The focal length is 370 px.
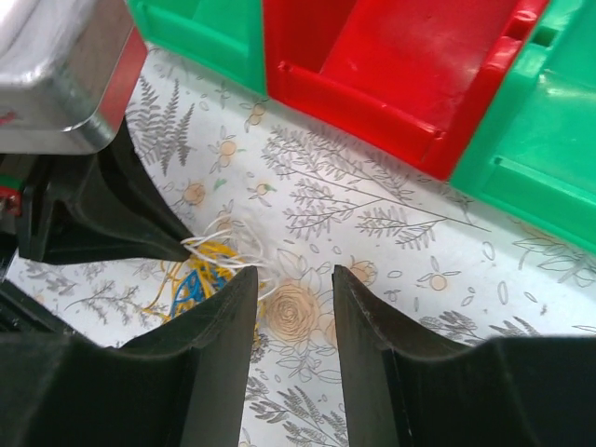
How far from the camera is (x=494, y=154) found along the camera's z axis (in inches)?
6.50

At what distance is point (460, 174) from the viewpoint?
180 mm

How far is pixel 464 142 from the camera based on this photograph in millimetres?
169

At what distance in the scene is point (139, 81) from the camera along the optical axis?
307mm

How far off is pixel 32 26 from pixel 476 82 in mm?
149

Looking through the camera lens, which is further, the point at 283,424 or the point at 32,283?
the point at 32,283

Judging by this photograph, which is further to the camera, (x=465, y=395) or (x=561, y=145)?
(x=561, y=145)

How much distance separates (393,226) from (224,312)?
0.516 ft

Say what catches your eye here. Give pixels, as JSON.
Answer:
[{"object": "cables", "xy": [200, 274]}]

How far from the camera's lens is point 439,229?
21.9 cm

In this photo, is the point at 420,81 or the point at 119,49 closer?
the point at 119,49

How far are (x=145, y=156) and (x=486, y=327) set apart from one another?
0.909 feet

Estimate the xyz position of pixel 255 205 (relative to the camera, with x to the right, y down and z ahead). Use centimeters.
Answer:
(-3.1, -1.6, 26.3)

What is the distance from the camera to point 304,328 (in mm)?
247

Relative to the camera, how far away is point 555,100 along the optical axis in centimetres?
19.9

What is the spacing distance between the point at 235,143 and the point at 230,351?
0.206m

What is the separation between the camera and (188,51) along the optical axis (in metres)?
0.249

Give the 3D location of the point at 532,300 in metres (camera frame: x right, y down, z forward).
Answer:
(0.130, 0.040, 0.201)
